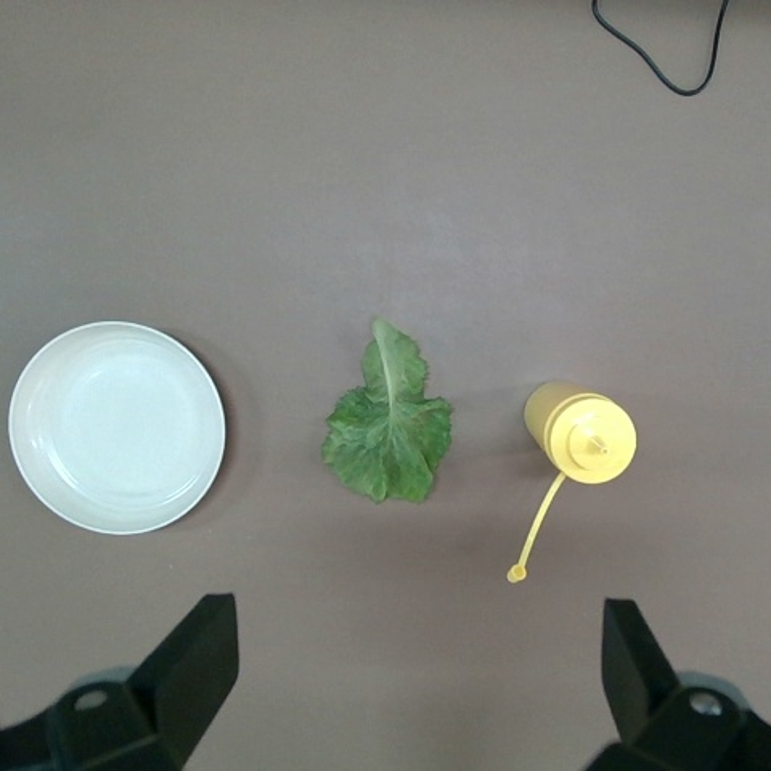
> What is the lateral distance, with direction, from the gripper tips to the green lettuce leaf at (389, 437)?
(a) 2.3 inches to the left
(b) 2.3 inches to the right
(a) 2.3 inches to the left
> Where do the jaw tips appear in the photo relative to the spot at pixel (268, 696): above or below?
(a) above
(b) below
(a) above
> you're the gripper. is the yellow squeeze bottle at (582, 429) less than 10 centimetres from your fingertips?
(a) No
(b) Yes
(a) No
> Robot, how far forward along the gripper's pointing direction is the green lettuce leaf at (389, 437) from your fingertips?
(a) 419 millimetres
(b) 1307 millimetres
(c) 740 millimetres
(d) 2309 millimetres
(a) 419 millimetres
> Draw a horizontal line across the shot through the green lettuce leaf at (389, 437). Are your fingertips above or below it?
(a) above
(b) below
(b) below
